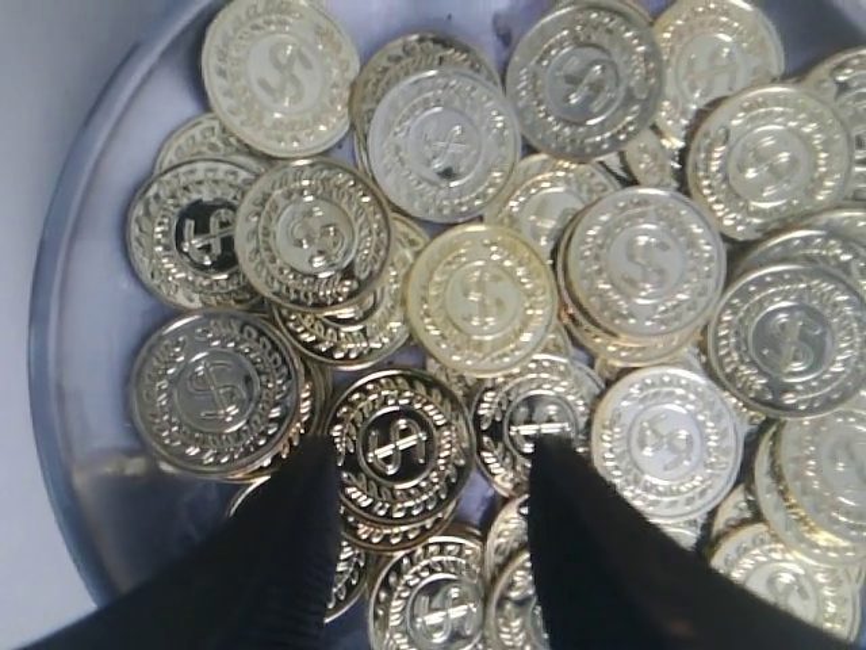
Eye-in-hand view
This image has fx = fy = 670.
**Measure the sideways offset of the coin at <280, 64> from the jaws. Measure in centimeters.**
3.2 cm left

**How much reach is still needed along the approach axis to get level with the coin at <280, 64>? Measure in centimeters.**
4.8 cm

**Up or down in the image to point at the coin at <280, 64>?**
up

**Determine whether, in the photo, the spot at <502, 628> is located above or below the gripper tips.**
below

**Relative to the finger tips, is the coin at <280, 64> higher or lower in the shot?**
higher

